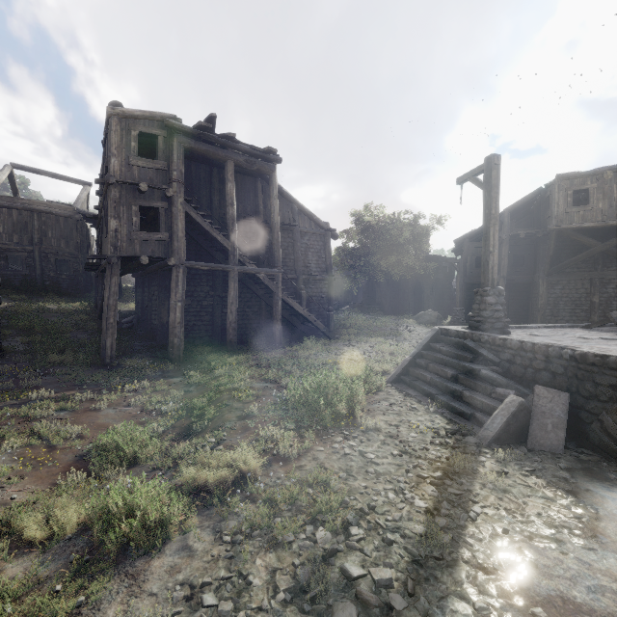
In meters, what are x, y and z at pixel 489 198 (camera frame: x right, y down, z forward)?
(4.88, -2.98, 8.32)

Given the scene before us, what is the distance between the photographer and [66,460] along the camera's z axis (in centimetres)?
570

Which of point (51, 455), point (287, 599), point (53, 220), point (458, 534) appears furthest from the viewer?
point (53, 220)

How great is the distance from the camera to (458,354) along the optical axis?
25.5ft

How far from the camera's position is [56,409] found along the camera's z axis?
24.6 ft

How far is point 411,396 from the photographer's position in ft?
25.4

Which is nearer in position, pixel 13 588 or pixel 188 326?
pixel 13 588

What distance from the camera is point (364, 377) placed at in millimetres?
9141

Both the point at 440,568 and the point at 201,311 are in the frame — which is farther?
the point at 201,311

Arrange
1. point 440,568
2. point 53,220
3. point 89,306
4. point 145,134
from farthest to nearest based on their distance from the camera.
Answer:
point 53,220 → point 89,306 → point 145,134 → point 440,568

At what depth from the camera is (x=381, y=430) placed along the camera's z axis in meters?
5.82

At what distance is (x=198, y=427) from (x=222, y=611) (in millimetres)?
4678

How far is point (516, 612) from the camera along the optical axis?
248 cm

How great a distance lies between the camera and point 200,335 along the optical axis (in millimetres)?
15172

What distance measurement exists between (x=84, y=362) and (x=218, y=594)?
1116 cm

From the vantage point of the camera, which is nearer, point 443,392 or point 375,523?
point 375,523

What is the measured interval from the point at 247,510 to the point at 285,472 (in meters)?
0.99

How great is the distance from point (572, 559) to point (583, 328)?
9406 mm

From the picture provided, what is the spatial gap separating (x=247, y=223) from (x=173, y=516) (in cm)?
1516

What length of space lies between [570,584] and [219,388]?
7.50 m

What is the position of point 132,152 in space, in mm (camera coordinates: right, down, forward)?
(-6657, -5891, 11672)

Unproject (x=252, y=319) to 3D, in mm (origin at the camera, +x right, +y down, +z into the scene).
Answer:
(-3074, 604, 16812)

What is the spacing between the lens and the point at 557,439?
5.09 m
